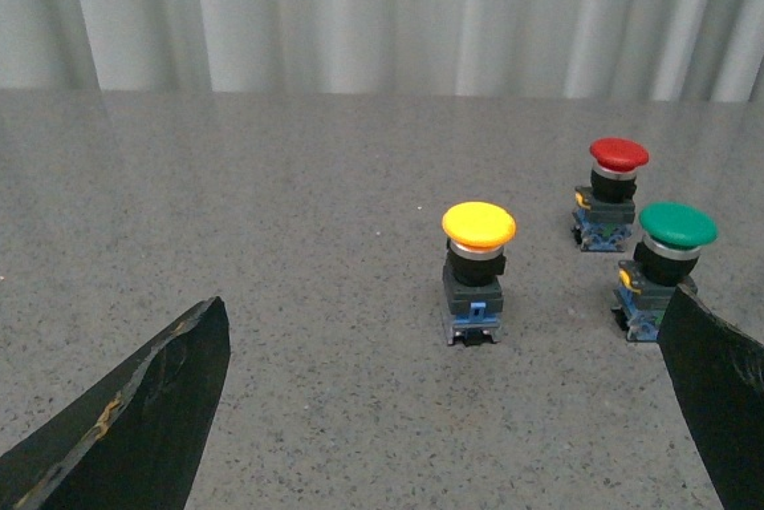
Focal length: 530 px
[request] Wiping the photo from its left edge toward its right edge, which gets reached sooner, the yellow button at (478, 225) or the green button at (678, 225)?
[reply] the yellow button
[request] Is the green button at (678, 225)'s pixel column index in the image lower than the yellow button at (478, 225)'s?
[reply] no
